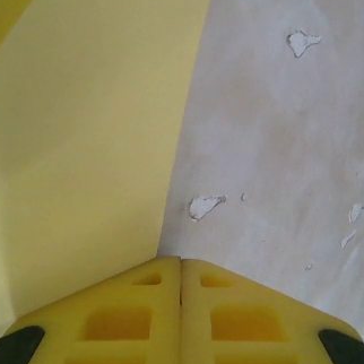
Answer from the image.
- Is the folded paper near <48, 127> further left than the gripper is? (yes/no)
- Yes
